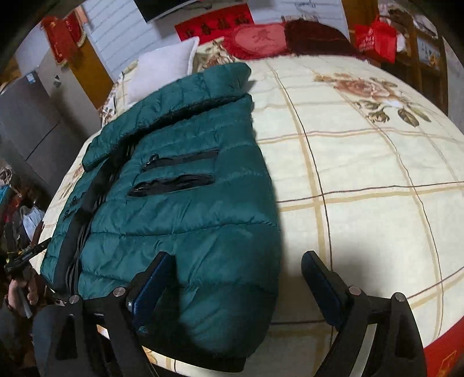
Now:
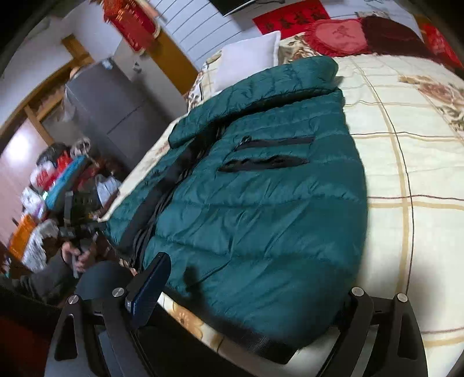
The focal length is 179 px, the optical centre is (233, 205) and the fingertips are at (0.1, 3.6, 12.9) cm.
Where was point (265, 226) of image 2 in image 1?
[183, 255]
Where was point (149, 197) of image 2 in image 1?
[70, 229]
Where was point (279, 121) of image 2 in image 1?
[186, 135]
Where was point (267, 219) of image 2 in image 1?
[183, 247]
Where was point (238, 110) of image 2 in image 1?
[147, 127]
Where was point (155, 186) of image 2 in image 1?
[74, 216]
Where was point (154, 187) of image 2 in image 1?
[73, 218]
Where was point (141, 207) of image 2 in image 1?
[65, 241]
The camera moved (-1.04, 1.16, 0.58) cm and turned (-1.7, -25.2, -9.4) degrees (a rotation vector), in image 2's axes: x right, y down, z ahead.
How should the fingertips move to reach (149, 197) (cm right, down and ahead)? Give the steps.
In image 1: (70, 229)
Lens distortion: too large to triangulate
Depth by eye ≈ 25.1 cm
Right of the camera ≈ -12.8 cm
Down from the camera ≈ -1.3 cm
Offset = (right, down, depth) - fingertips = (-12.8, -1.3, 25.1) - (0.1, 3.6, 12.9) = (-12.9, -4.9, 12.2) cm
Would the fingertips close on that exact spot? no
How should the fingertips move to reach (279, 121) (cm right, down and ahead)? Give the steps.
In image 1: (186, 135)
Lens distortion: too large to triangulate
Depth by eye ≈ 23.0 cm
Right of the camera ≈ 6.7 cm
Down from the camera ≈ -12.1 cm
Offset = (right, down, depth) - fingertips = (6.7, -12.1, 23.0) - (0.1, 3.6, 12.9) = (6.6, -15.7, 10.1) cm
Would the fingertips close on that exact spot? no
